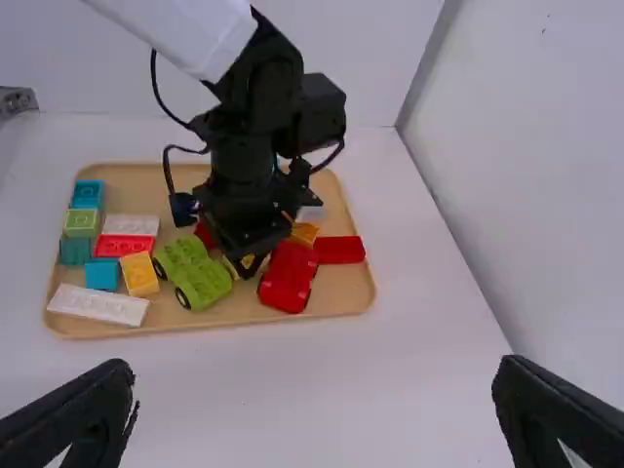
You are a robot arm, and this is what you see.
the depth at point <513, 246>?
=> around 52.1 centimeters
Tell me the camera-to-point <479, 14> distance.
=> around 57.1 centimeters
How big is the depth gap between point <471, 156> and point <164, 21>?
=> around 38.8 centimeters
